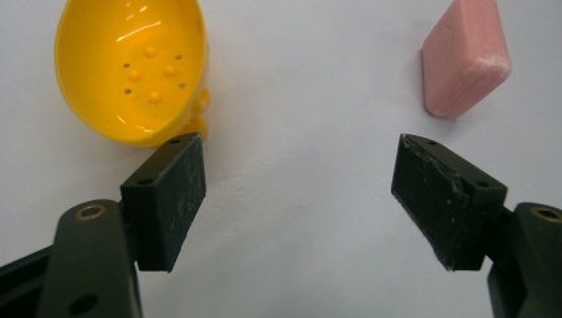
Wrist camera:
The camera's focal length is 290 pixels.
Relative to the camera, the dish @ (x=131, y=65) sits at a depth of eighteen centimetres.
The nearer to the camera, of the spot at pixel (x=357, y=211) and the spot at pixel (x=464, y=122), is the spot at pixel (x=357, y=211).
The bar @ (x=463, y=60) sits eighteen centimetres from the camera.
